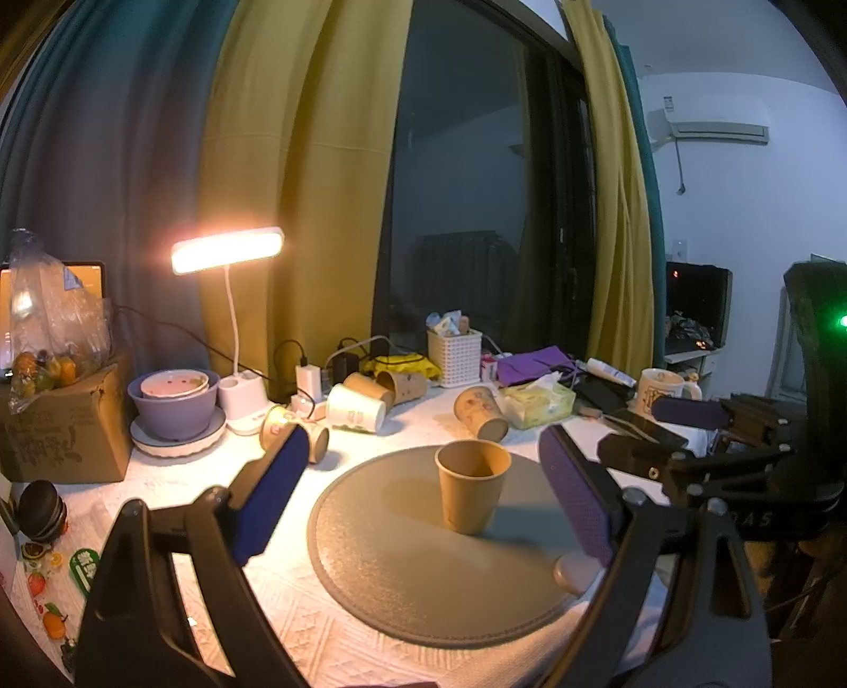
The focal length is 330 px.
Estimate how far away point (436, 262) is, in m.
1.016
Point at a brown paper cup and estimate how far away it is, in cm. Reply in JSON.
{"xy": [360, 383], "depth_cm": 57.1}
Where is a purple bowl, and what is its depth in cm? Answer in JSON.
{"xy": [178, 419], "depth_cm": 35.3}
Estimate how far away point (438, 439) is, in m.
0.498
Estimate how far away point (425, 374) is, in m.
0.698
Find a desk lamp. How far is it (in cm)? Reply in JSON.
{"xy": [242, 395], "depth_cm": 48.3}
